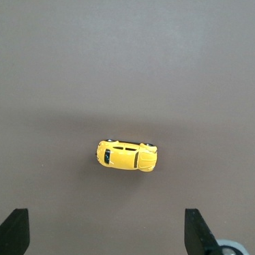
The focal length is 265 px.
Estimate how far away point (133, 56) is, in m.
0.45
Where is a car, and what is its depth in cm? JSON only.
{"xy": [128, 156], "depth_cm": 44.0}
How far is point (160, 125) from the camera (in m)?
0.47
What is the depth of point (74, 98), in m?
0.46
